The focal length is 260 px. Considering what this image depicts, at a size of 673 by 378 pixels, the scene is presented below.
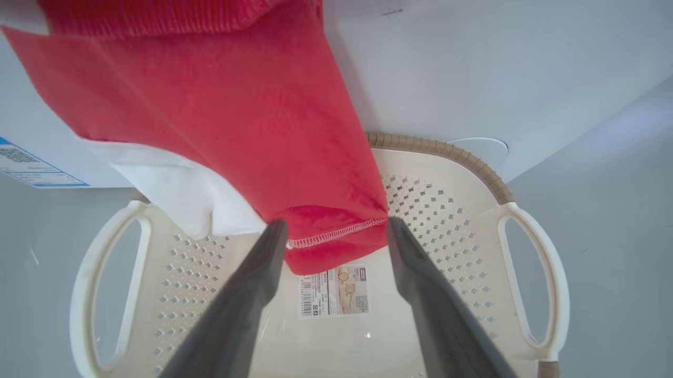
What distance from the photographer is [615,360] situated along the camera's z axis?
261 millimetres

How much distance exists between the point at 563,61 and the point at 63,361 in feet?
1.614

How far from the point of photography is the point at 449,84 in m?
0.161

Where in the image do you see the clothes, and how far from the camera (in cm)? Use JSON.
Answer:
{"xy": [236, 121], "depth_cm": 11.8}

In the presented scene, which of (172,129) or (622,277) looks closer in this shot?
(172,129)

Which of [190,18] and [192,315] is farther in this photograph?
[192,315]

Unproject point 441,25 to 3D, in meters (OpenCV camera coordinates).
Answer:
(0.051, -0.078, 0.124)

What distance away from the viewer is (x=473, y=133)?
21.3 cm

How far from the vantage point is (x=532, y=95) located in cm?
17.3

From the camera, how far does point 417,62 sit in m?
0.144

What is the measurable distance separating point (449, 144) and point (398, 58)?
0.111 meters

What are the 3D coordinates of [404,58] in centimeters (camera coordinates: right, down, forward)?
(3.7, -7.0, 14.2)

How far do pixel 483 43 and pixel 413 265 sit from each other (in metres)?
0.127

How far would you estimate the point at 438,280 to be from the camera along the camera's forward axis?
0.070m

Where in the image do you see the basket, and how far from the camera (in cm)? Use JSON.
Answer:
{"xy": [447, 153], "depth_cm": 20.5}

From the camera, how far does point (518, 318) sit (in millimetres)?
167

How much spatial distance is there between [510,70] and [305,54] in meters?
0.127

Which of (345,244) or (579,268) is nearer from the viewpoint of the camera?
(345,244)

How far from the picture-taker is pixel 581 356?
0.860 feet
